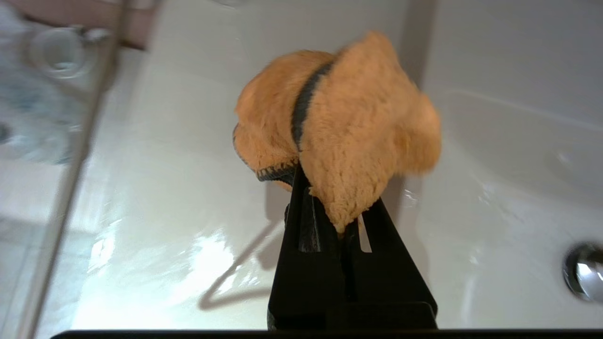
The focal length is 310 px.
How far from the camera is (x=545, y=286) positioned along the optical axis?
36.1cm

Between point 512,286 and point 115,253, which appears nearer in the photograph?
point 115,253

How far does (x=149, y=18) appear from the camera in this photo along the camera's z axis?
0.271 meters

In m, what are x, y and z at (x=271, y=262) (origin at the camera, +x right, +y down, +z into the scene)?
(-0.027, 0.078, 0.269)

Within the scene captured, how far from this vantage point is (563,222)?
368mm

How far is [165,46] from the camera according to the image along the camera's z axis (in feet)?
0.890

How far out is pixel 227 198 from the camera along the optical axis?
269mm

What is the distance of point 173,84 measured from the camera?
0.886 feet

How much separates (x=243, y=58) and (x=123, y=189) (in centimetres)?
15.6

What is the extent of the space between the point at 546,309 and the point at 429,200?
0.662 feet

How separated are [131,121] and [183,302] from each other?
162 millimetres

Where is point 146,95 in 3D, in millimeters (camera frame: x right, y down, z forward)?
(-136, -69, 266)

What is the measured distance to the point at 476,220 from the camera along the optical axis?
348mm

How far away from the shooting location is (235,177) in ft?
0.890

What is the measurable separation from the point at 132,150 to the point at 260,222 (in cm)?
12.6

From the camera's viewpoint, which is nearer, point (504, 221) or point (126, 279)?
point (126, 279)

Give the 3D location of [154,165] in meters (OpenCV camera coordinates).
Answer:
(-0.127, -0.007, 0.263)

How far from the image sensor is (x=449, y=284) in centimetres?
33.7

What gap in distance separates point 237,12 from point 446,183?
0.902 ft

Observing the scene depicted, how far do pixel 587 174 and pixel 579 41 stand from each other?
140 millimetres

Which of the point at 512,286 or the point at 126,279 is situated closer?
the point at 126,279
